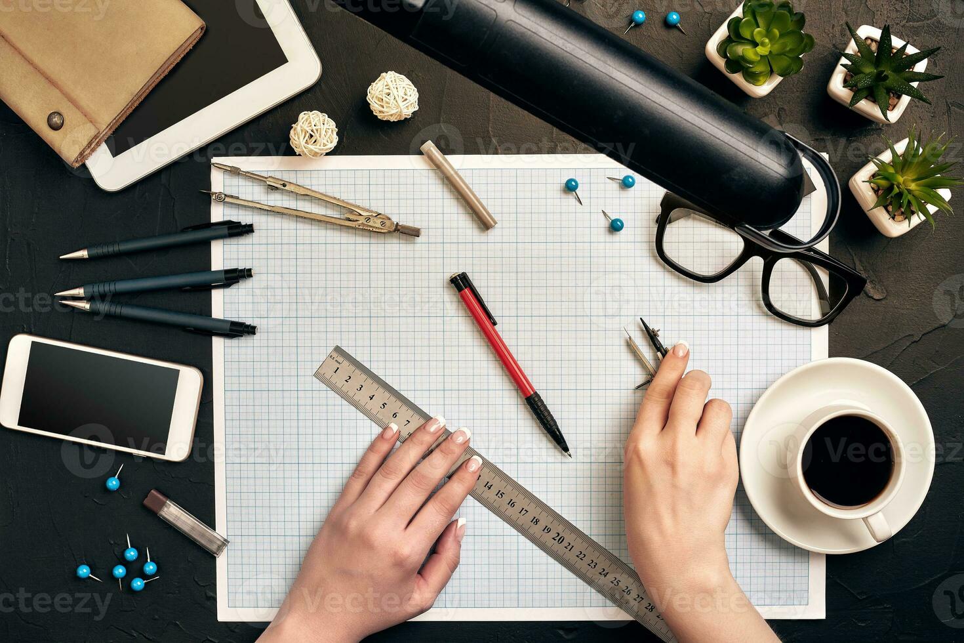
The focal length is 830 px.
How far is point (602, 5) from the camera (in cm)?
57.0
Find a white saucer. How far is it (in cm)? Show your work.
Pixel: (797, 408)
Opposite edges: (761, 518), (900, 379)
Span in pixels = √((900 − 761)² + (518 − 379)²) = 197 px
Physical span ≈ 12.9 cm
Distance from the camera = focal length × physical span / span in pixels = 830 × 12.9 / 197 = 54.4 cm
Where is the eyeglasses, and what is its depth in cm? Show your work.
Pixel: (782, 273)
Opposite edges: (656, 225), (851, 300)
Span in pixels = √((851 − 656)² + (300 − 225)²) = 209 px
Physical span ≈ 14.3 cm
Distance from the camera = focal length × physical span / span in pixels = 830 × 14.3 / 209 = 56.8 cm
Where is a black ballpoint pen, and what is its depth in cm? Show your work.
Pixel: (162, 283)
Opposite edges: (54, 295), (250, 274)
Span in pixels = √((250 − 54)² + (295 − 274)²) = 197 px
Physical span ≈ 13.5 cm
Distance from the camera = focal length × physical span / span in pixels = 830 × 13.5 / 197 = 56.9 cm
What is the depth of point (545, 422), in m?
0.566
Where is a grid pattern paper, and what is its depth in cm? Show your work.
Pixel: (461, 376)
Opposite edges: (216, 342), (823, 357)
Span in pixels = √((823 − 216)² + (357 − 342)²) = 607 px
Physical span ≈ 42.0 cm
Distance from the camera = focal length × physical span / span in pixels = 830 × 42.0 / 607 = 57.4 cm
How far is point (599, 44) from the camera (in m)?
0.348
